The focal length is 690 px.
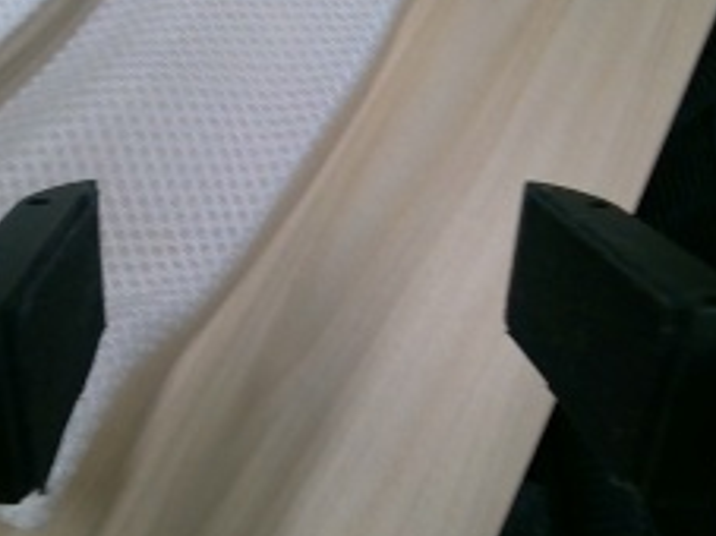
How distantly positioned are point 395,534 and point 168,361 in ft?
0.224

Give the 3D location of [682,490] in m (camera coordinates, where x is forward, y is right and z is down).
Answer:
(0.085, 0.036, 0.025)

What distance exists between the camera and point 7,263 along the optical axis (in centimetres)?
7.7

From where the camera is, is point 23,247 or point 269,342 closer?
point 23,247

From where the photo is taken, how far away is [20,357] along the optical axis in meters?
0.072

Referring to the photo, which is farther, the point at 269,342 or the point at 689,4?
the point at 689,4

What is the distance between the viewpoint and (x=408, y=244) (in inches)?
7.37

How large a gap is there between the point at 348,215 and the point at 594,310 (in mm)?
101

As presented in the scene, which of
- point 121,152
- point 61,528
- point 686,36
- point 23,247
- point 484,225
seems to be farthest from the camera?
point 686,36

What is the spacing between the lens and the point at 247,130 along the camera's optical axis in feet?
0.598

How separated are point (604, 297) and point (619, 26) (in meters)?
0.162

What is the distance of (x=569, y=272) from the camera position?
96 mm

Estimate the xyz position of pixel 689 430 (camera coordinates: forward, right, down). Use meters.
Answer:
(0.082, 0.036, 0.018)

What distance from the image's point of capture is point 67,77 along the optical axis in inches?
6.82

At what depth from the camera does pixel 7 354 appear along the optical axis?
0.070m

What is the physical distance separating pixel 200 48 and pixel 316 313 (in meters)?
0.080

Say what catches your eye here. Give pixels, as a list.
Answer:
- mesh bag (225, 42)

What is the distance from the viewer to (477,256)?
191 mm
